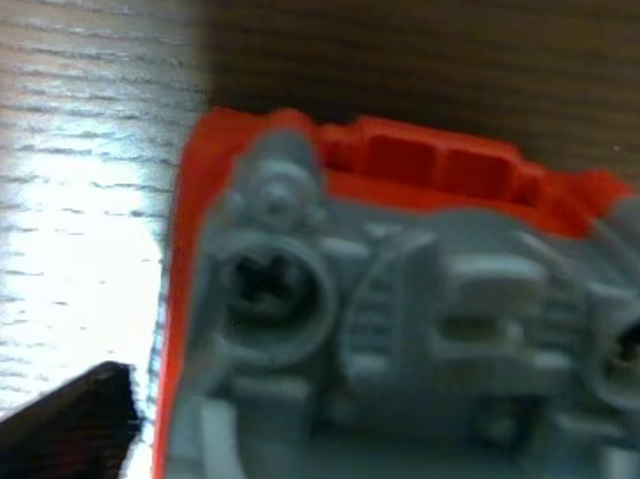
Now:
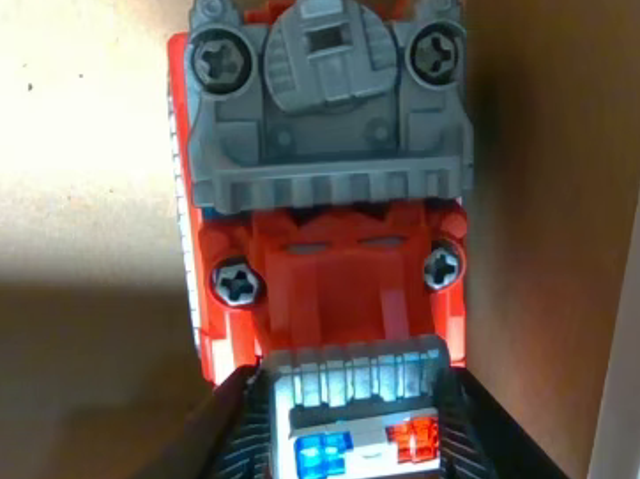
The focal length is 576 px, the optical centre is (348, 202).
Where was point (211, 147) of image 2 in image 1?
moved
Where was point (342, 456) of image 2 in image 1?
out of view
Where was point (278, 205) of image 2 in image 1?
moved
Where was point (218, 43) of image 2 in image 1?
moved
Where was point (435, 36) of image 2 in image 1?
moved
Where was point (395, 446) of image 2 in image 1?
out of view
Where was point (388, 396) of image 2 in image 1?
out of view
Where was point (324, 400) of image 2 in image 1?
out of view
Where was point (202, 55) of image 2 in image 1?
moved
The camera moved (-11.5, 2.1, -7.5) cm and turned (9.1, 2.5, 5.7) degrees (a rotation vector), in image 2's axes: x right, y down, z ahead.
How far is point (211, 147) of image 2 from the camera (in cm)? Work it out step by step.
Match in image 1: it moved, so can't triangulate
Estimated depth ≈ 10.4 cm
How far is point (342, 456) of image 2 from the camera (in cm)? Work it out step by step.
Match in image 1: out of view, so can't triangulate
Estimated depth ≈ 9.4 cm
